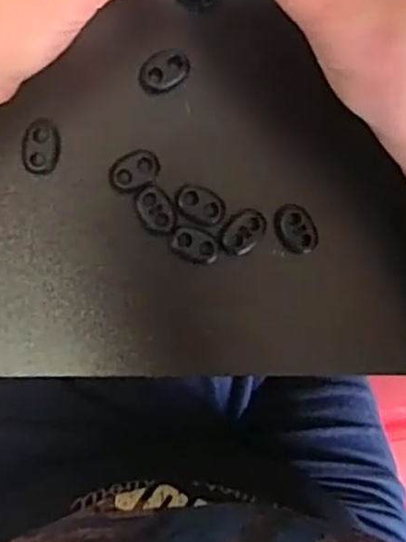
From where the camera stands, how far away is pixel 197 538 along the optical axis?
0.893ft

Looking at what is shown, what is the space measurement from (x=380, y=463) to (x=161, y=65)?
35.8cm

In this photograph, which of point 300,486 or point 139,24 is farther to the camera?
point 300,486

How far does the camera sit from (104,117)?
396mm

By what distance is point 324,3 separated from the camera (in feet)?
0.760

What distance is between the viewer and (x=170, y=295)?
0.435 m

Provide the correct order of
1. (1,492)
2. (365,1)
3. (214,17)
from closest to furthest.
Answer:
(365,1)
(214,17)
(1,492)

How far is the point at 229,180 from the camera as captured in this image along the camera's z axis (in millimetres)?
422

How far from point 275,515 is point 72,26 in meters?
0.207

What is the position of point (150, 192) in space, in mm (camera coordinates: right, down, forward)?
(-23, -34, 303)

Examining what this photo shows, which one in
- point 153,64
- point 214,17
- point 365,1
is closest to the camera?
point 365,1

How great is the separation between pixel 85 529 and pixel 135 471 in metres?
0.183

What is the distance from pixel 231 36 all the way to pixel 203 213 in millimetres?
126

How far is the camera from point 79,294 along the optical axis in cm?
41.3

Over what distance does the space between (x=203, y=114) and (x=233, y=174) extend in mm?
40

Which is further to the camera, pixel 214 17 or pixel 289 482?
pixel 289 482

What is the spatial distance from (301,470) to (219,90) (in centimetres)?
27.4

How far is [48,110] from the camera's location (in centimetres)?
38.1

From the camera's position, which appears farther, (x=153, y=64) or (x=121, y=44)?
(x=121, y=44)

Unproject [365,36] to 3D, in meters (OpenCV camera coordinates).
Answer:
(0.054, -0.078, 0.230)

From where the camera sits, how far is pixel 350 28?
23.2 centimetres

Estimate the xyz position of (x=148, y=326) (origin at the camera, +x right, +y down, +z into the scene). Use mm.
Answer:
(-34, 34, 438)

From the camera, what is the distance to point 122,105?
1.299 ft
